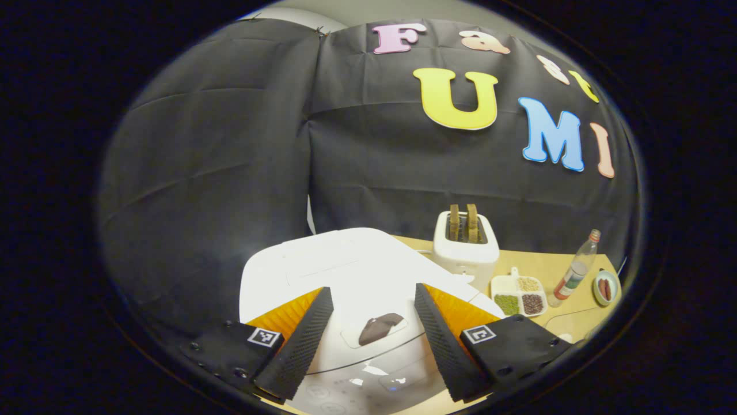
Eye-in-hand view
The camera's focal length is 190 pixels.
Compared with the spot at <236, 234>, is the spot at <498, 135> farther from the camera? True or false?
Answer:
False.
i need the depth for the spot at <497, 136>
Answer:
51.8 centimeters.
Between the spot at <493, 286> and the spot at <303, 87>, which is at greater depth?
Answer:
The spot at <303, 87>.
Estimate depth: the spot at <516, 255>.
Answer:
44.7 centimeters.
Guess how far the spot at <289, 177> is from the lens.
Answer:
80.4 centimeters.
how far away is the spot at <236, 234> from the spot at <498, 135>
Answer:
114.9 centimeters.
